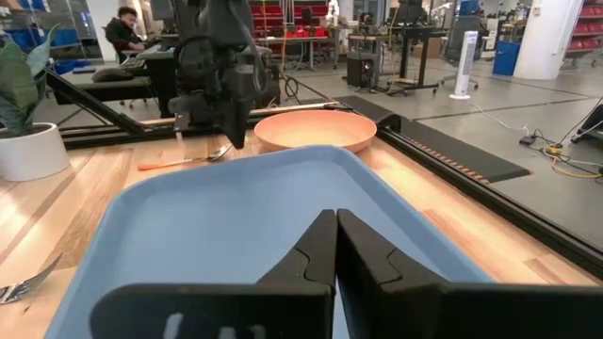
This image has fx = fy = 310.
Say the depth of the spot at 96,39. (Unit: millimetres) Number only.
3873

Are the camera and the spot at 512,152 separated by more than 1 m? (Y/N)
Y

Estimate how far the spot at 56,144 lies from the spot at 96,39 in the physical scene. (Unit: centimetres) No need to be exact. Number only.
435

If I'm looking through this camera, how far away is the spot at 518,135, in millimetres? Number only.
2988

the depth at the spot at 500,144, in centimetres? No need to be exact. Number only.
278

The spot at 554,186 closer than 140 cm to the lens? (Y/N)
N

